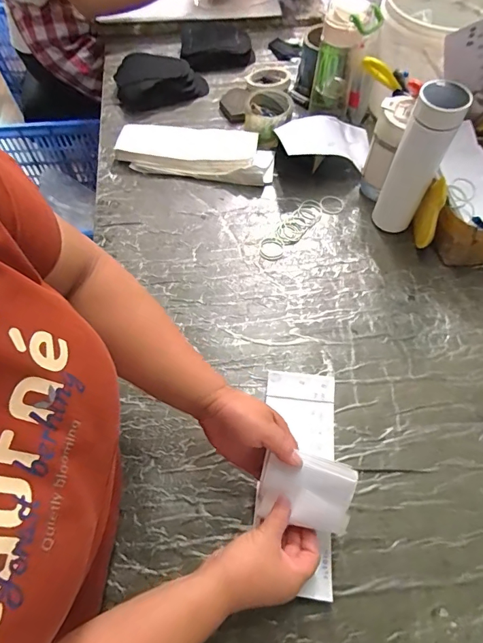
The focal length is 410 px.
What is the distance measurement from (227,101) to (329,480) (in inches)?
30.02

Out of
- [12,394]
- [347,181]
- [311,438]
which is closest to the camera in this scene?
[12,394]

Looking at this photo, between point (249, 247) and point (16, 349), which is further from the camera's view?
point (249, 247)

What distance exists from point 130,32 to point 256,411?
1.00 m

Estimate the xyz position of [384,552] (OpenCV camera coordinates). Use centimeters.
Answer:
(16.4, 26.4, 47.4)

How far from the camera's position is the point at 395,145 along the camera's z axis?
0.64 m

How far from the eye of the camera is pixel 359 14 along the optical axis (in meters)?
0.66

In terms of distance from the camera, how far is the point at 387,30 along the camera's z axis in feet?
2.31

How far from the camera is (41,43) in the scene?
102.1 cm

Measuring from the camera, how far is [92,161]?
1.15 metres

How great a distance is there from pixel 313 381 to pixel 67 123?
988 millimetres

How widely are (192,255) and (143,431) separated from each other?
0.29 meters

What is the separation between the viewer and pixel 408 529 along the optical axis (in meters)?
0.49

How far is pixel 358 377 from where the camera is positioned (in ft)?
1.92

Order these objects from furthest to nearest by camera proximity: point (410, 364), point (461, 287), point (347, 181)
1. point (347, 181)
2. point (461, 287)
3. point (410, 364)

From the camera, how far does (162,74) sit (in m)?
0.85

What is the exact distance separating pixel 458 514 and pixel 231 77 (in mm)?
921

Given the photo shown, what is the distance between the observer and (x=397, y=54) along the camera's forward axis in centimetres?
71.8

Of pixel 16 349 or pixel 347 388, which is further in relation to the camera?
pixel 347 388

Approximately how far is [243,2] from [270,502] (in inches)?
44.50

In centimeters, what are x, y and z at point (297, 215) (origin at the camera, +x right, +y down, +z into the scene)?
(9.9, -18.7, 73.2)

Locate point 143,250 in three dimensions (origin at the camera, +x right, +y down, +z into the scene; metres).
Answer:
(-0.162, -0.118, 0.689)

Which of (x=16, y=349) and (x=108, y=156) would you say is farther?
(x=108, y=156)
